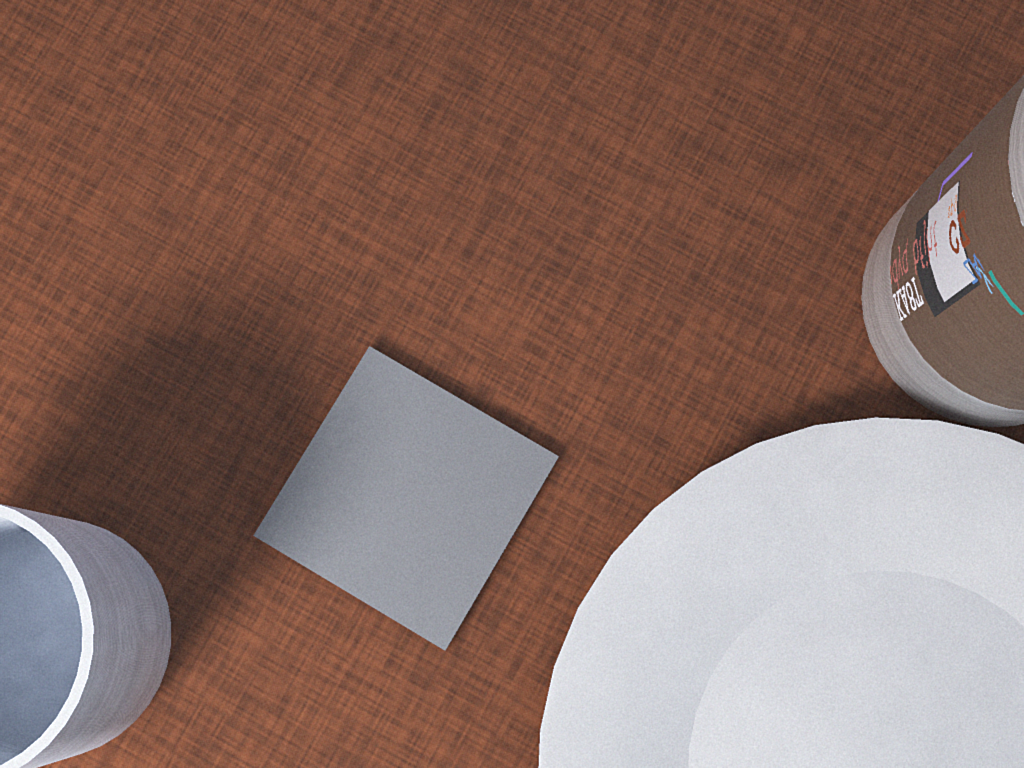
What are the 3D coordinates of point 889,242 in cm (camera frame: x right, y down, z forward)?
(12.2, -4.6, 47.8)

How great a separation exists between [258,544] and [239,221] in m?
0.113

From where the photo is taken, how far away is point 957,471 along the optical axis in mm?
484

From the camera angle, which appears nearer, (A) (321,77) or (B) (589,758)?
(B) (589,758)

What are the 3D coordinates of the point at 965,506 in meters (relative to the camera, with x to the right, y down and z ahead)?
(0.149, 0.040, 0.485)

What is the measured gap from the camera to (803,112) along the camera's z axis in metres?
0.520

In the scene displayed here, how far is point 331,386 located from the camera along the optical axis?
0.505 meters

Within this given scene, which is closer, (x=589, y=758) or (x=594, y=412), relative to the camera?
(x=589, y=758)

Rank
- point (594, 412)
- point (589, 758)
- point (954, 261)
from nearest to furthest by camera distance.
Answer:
point (954, 261) < point (589, 758) < point (594, 412)

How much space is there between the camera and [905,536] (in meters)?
0.488

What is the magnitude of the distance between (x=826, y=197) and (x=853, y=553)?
0.407 feet

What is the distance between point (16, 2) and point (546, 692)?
307 mm

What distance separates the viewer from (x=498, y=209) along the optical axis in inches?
20.26

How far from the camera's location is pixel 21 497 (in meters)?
0.500

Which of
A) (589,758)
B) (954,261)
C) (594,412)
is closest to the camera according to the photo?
(954,261)

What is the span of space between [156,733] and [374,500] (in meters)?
0.105

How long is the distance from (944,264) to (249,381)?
0.764ft

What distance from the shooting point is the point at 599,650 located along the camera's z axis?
474 mm

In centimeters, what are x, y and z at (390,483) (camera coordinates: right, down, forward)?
(-4.1, 3.3, 49.5)

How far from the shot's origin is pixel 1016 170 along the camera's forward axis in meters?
0.351

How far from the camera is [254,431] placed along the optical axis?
1.650 feet

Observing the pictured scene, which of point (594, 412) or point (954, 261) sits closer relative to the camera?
point (954, 261)

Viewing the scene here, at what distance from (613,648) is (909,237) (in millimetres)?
159
